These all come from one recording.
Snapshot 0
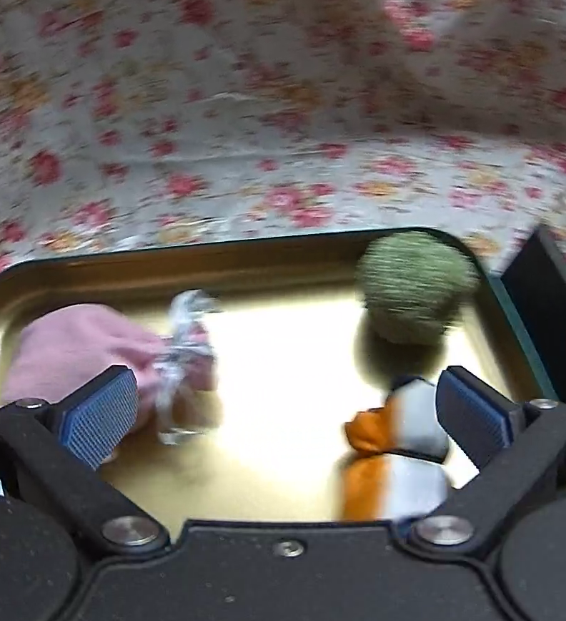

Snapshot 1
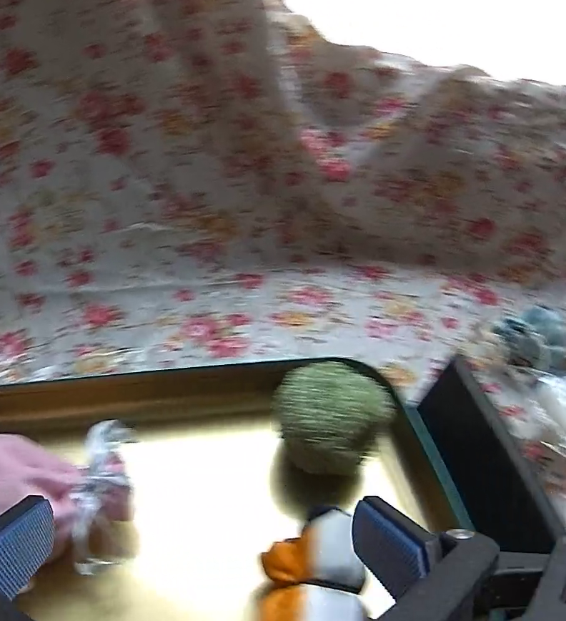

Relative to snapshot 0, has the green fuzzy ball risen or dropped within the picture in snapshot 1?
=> dropped
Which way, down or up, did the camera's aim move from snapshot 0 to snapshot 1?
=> up
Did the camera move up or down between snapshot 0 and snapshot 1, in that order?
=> up
